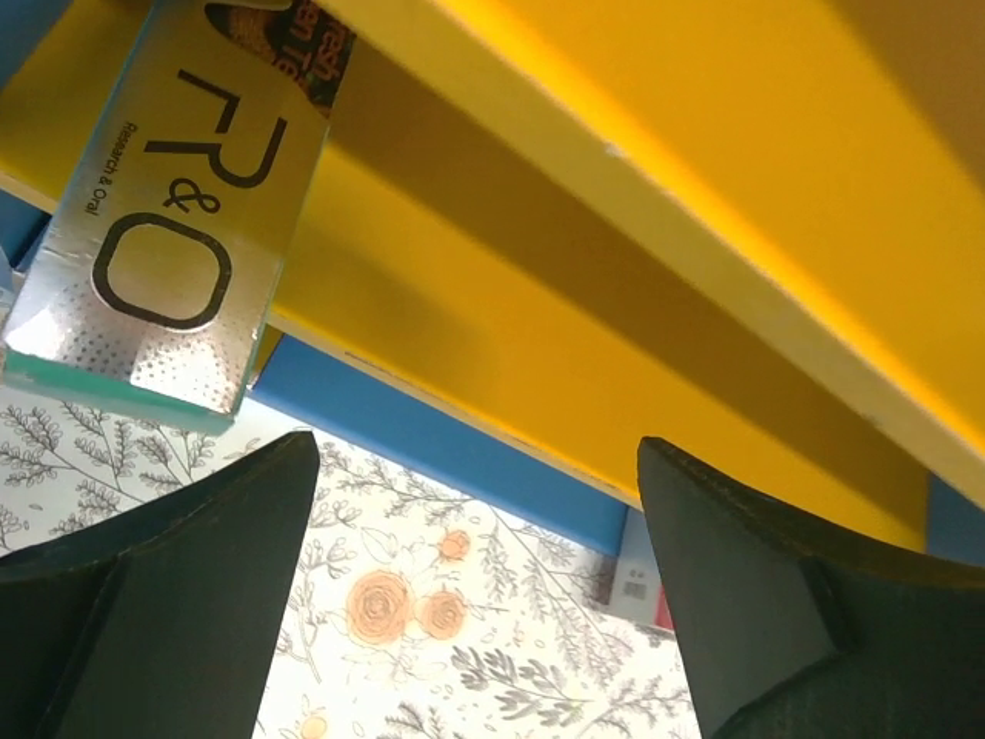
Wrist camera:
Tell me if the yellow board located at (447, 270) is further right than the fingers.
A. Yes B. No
B
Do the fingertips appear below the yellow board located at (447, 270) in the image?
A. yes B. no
A
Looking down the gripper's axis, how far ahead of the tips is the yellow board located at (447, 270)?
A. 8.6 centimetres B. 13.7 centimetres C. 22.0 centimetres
A
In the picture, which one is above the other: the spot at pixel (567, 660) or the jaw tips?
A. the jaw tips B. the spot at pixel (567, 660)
A
